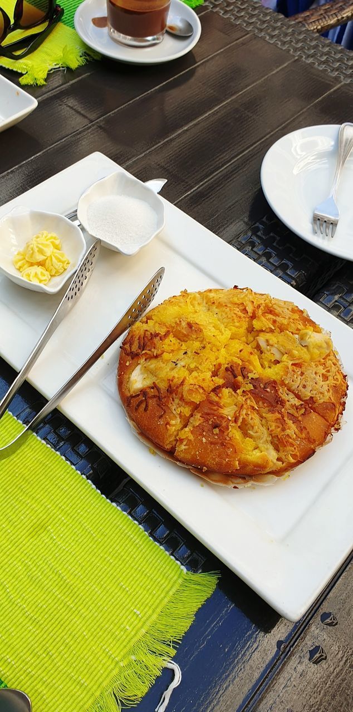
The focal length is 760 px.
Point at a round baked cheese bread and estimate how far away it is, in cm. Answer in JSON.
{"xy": [231, 383], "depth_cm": 58.7}
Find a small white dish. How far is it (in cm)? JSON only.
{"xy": [122, 188], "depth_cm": 73.0}
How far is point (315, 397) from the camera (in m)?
0.587
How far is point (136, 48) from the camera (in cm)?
94.2
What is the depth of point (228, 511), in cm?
55.3
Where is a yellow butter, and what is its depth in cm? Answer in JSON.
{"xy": [41, 258], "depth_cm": 65.1}
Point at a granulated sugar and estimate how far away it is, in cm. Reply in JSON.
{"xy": [121, 220], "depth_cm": 69.8}
